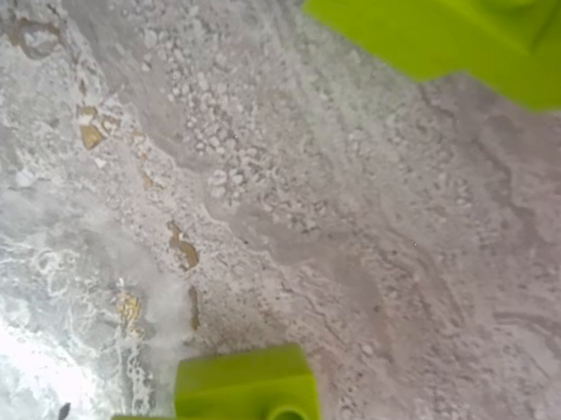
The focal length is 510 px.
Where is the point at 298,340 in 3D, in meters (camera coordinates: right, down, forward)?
(0.004, 0.031, 0.131)

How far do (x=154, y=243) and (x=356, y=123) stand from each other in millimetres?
54

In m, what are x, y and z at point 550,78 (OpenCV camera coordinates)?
(0.041, -0.019, 0.094)

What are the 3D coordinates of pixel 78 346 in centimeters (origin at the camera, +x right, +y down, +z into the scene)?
(-5.2, 3.2, 12.2)

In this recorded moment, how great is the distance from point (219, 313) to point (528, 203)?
7.7cm

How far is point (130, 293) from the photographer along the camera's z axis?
0.403ft

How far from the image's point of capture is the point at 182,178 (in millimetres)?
122

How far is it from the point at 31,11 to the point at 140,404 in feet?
0.306

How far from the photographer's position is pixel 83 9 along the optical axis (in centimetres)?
11.5

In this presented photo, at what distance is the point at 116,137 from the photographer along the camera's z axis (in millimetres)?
119

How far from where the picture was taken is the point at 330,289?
131 millimetres

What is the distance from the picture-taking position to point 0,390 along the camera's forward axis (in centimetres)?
12.0

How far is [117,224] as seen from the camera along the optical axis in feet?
0.396

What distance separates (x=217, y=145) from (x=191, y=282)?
1.24 inches

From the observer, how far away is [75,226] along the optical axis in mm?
119

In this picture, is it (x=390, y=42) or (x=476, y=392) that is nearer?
(x=390, y=42)

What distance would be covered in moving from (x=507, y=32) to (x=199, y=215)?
6.9 cm

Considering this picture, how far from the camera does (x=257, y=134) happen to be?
124mm

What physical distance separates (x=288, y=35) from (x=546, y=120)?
0.203 ft

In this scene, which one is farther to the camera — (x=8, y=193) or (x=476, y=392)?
(x=476, y=392)
